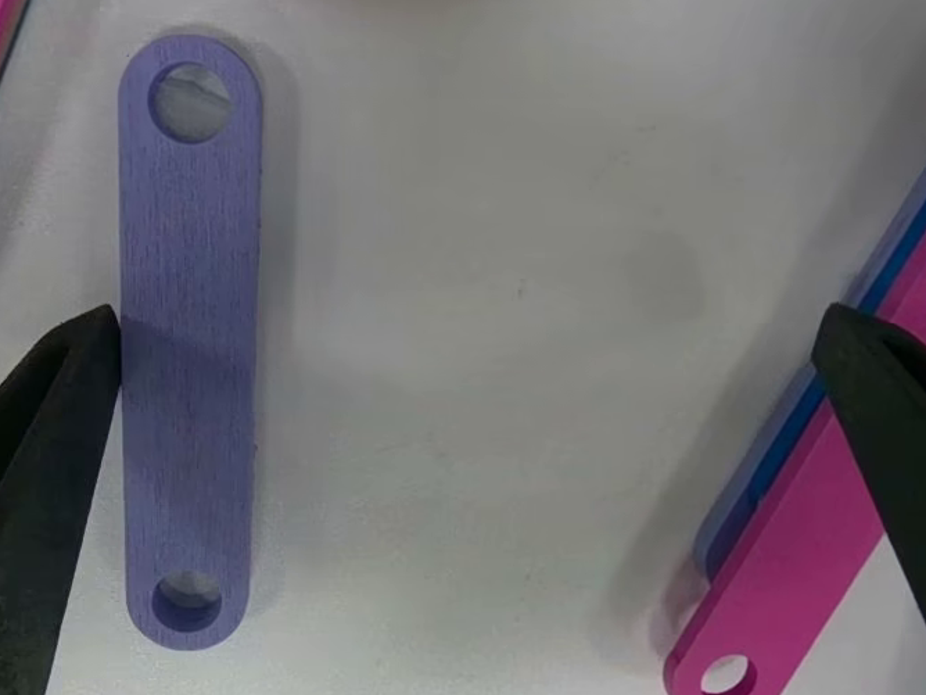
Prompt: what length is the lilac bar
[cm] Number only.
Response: 8.6

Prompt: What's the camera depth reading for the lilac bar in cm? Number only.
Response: 12.1

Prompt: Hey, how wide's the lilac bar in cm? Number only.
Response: 1.8

